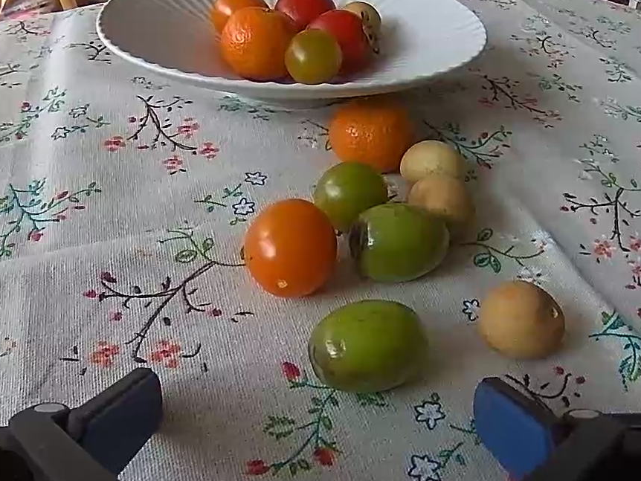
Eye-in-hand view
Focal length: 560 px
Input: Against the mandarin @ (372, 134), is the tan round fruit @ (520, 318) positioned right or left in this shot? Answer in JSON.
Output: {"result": "right"}
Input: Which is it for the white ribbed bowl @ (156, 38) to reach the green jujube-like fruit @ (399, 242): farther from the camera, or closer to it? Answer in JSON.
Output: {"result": "closer"}
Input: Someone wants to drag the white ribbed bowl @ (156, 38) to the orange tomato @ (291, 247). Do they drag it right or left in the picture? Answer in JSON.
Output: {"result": "right"}
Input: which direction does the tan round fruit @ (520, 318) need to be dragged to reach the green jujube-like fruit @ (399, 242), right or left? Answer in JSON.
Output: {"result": "left"}
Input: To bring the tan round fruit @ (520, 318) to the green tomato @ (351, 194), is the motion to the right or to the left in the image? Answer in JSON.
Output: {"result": "left"}
